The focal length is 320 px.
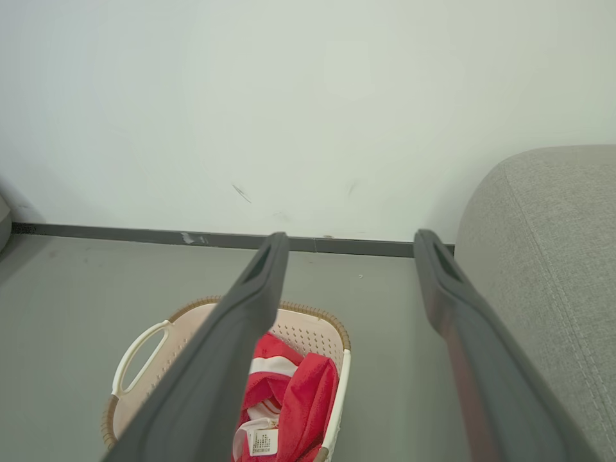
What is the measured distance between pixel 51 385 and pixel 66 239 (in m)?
0.536

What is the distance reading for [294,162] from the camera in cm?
64.6

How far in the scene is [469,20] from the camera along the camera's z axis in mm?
409

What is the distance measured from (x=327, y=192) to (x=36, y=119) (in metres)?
0.691

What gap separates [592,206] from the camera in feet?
0.881

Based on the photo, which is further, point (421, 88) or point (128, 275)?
point (128, 275)

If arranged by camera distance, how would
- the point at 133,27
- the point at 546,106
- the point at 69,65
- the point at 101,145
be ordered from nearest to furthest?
the point at 546,106 < the point at 133,27 < the point at 69,65 < the point at 101,145

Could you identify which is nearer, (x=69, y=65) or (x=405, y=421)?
(x=405, y=421)

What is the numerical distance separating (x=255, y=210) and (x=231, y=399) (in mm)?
708

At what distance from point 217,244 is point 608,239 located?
2.621ft

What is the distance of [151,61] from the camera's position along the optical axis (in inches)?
23.05

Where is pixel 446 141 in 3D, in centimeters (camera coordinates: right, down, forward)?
(24.3, -15.6, 53.1)

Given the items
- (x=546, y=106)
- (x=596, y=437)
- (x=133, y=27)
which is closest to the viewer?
(x=596, y=437)

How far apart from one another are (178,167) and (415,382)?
0.652 m

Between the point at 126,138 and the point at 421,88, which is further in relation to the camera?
the point at 126,138

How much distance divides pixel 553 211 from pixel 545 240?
0.123ft

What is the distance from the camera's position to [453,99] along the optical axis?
19.02 inches

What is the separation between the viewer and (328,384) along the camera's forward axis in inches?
15.95

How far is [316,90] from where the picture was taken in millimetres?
538

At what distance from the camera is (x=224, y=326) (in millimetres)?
76

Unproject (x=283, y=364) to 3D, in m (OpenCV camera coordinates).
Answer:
(-0.036, 0.206, 0.496)

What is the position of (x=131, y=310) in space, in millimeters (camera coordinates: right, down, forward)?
(-400, 182, 753)

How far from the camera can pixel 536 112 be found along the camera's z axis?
45.9cm
